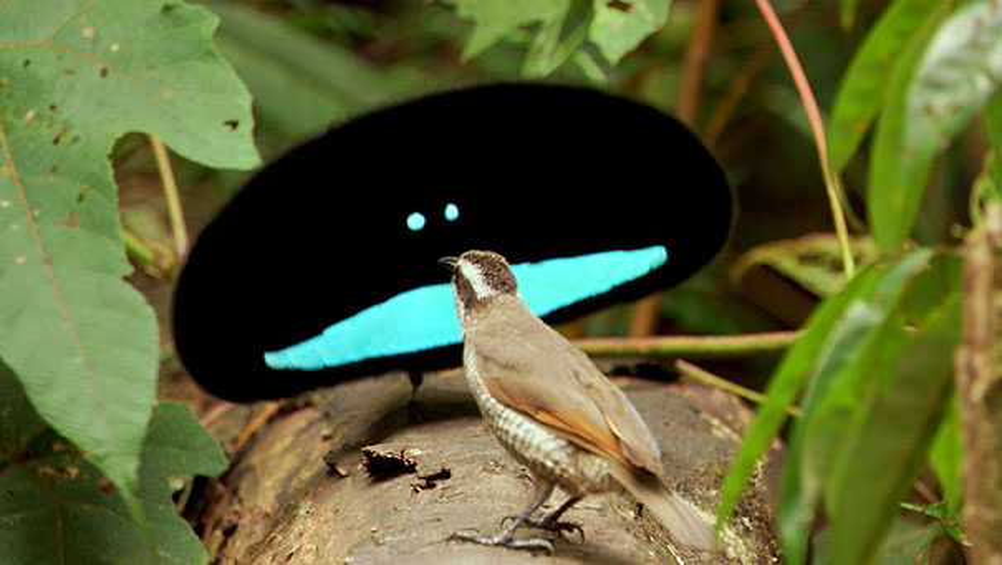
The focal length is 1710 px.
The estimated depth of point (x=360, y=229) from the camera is 1044mm.
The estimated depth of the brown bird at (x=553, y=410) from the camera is 913mm.
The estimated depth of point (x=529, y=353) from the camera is 950mm.
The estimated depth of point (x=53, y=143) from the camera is 936mm.
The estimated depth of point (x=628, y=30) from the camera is 1091mm.
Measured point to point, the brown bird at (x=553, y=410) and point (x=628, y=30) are 295mm apart.
